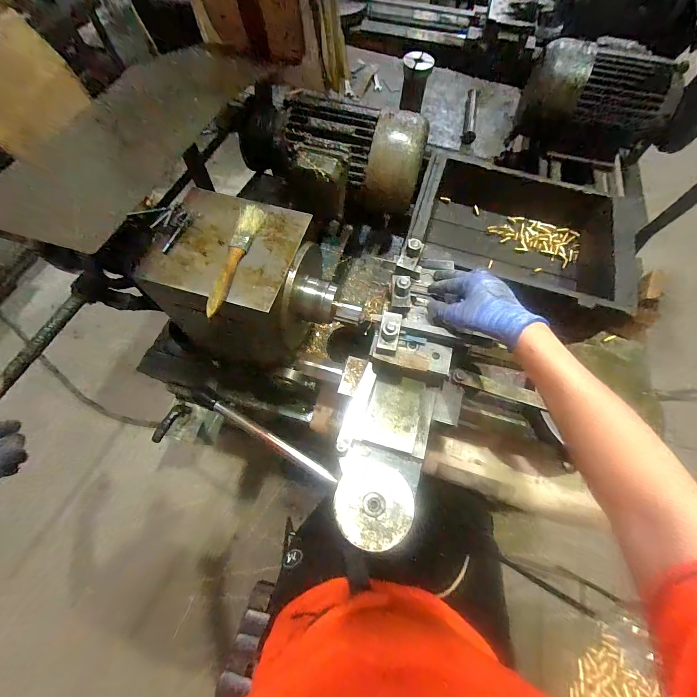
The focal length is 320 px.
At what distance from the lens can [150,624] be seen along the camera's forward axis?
3.475 ft

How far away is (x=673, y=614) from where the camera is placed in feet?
0.68

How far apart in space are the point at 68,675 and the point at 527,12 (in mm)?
2287

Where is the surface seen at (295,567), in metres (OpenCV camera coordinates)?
(-0.088, 0.364, 0.535)

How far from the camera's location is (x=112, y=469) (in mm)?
1261

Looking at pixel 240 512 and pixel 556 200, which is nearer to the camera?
pixel 556 200

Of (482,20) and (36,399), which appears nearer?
(482,20)

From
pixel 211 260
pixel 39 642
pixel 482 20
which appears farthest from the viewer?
pixel 39 642

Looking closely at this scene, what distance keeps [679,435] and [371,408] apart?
194.3 cm

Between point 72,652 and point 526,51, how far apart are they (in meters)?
2.21

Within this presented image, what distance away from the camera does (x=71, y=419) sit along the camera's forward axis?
1273 millimetres

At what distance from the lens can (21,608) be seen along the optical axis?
1.05 m

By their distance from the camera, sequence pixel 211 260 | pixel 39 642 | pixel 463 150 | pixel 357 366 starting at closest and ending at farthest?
1. pixel 211 260
2. pixel 357 366
3. pixel 463 150
4. pixel 39 642

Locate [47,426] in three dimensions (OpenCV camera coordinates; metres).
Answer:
(-1.127, 0.290, 1.207)

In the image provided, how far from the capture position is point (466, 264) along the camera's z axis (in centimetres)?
70.4

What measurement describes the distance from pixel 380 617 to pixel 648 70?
1.05 metres

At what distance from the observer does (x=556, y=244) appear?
742mm

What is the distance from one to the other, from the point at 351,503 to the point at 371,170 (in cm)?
54.1

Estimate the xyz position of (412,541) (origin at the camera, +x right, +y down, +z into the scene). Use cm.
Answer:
(10.6, 31.9, 53.4)

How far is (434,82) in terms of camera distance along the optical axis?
2.875 ft

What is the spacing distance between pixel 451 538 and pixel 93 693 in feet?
4.19

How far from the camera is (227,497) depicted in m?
1.20

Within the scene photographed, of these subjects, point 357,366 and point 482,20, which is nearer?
point 357,366
